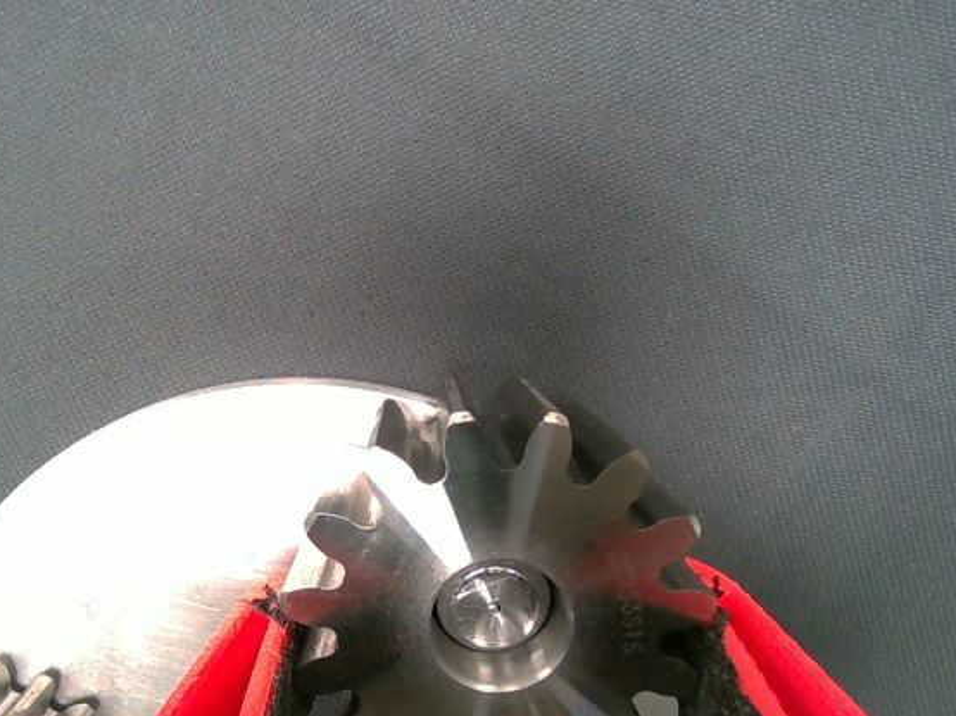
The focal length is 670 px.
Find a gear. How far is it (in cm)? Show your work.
Pixel: (496, 620)
Edges: (329, 495), (637, 692)
Size in the image = sqrt((637 - 329)**2 + (692 - 495)**2) = 366 px
True size ~ 4.3 cm
Distance = focal length * true size / size in the image = 670 * 4.3 / 366 = 7.9 cm
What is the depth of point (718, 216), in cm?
10.3
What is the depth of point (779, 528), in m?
0.116
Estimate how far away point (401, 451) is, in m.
0.075
